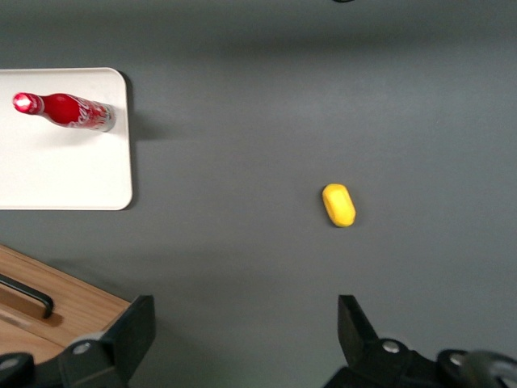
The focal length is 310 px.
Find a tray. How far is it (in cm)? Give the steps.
Position in the image: (56, 167)
Edges: (66, 69), (66, 208)
Apparent size = 208 - 69 = 139 px
Real size: about 26.8 cm
Distance = focal length * real size / apparent size = 310 * 26.8 / 139 = 59.8 cm
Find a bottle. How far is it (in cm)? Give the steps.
Position in the image: (67, 111)
Edges: (60, 125), (67, 95)
Apparent size = sqrt((67 - 60)^2 + (125 - 95)^2) = 31 px
Real size: about 4.8 cm
Distance = focal length * real size / apparent size = 310 * 4.8 / 31 = 48.0 cm
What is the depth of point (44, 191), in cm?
61.4
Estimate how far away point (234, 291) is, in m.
0.620
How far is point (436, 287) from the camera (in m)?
0.599
